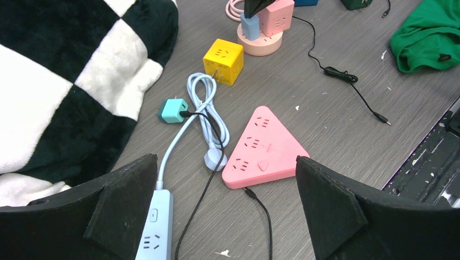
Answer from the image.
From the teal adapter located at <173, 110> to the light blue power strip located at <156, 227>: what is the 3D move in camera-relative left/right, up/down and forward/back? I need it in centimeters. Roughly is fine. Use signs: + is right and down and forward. (+0, +18, -9)
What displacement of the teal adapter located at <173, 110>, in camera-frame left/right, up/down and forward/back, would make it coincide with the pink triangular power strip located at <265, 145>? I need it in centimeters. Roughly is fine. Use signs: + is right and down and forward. (+16, +6, -5)
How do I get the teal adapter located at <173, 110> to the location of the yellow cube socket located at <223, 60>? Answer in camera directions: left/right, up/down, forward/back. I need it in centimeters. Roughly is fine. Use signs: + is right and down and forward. (+9, -9, +1)
